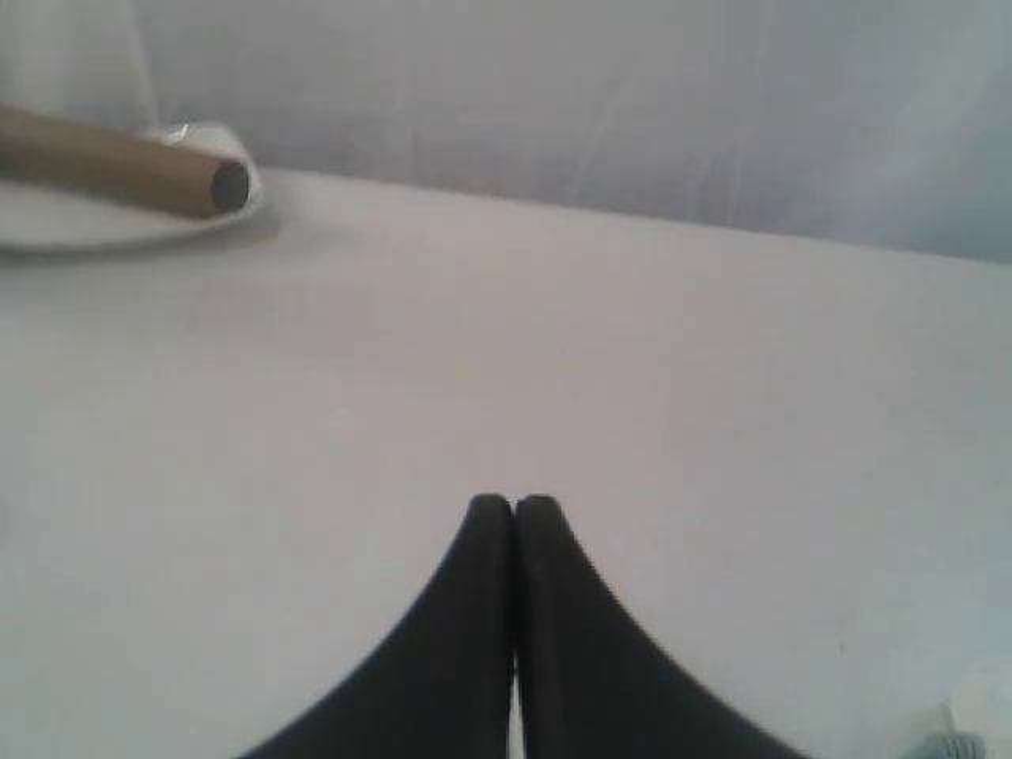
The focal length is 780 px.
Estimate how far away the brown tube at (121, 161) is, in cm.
58.2
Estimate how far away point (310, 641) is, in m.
0.282
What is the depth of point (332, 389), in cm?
42.1
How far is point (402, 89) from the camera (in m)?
0.680
